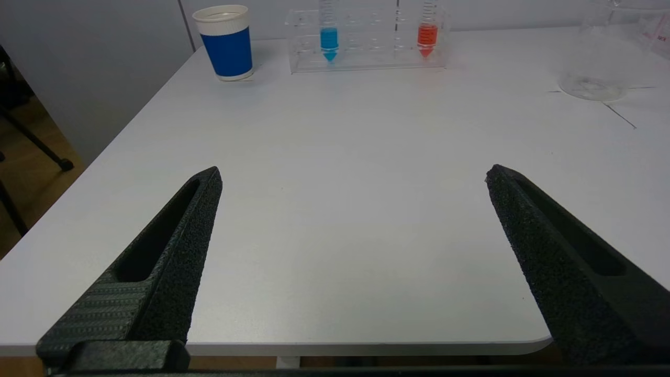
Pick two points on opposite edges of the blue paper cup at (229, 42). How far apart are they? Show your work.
True size: about 6.5 cm
Opposite edges: (204, 45), (249, 41)
Size in pixels = sqrt((249 - 204)^2 + (45 - 41)^2) = 45 px
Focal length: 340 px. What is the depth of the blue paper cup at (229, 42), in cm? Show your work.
Depth = focal length * true size / size in pixels = 340 * 6.5 / 45 = 49.1 cm
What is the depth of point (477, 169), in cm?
32.5
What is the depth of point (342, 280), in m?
0.243
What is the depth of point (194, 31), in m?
0.705
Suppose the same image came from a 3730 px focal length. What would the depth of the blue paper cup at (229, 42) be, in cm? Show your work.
Depth = focal length * true size / size in pixels = 3730 * 6.5 / 45 = 538.8 cm
